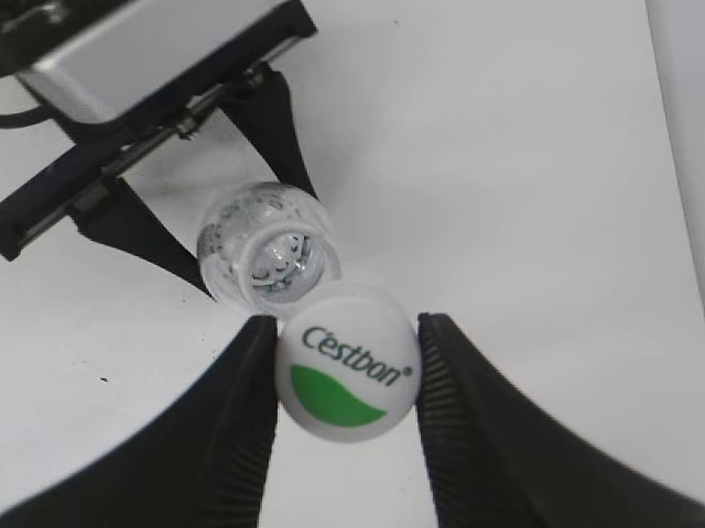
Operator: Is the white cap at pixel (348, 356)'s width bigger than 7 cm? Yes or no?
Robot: no
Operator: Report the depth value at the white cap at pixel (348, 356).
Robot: roughly 10.7 cm
